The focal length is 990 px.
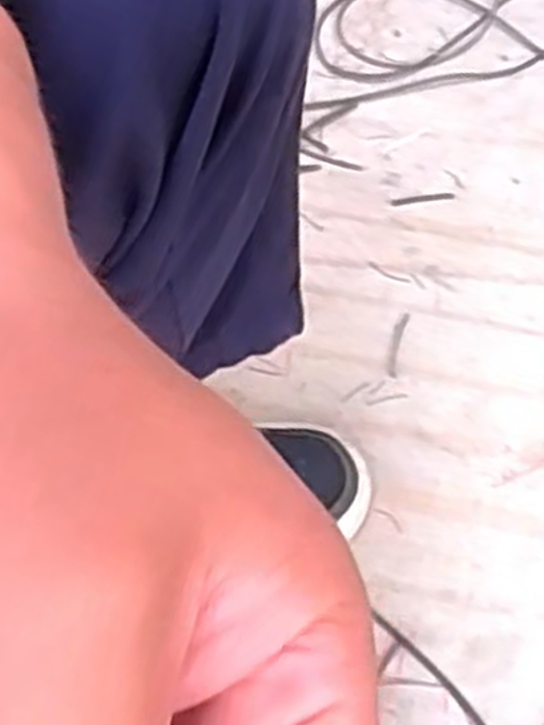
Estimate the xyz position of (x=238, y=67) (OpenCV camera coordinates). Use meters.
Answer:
(-0.010, -0.088, 0.291)

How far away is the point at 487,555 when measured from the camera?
68.3 cm

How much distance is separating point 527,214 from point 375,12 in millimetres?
256

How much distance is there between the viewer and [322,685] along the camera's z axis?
0.453 ft

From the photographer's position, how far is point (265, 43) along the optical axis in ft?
0.969

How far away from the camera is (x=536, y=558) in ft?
2.228

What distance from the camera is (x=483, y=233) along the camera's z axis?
786 mm

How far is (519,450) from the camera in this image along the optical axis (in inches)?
27.84

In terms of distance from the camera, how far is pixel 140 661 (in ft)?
0.400

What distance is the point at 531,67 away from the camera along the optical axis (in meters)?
0.840

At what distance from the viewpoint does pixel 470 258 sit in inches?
30.56

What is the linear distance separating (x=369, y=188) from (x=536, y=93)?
178 millimetres

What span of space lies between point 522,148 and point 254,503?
2.387 ft

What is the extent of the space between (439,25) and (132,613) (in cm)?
83.6

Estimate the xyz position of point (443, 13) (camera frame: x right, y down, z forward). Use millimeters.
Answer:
(158, -321, 874)

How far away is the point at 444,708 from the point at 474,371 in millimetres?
230

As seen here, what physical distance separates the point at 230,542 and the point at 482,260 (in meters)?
0.671

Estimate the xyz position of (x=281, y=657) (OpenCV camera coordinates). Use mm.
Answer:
(2, 39, 139)
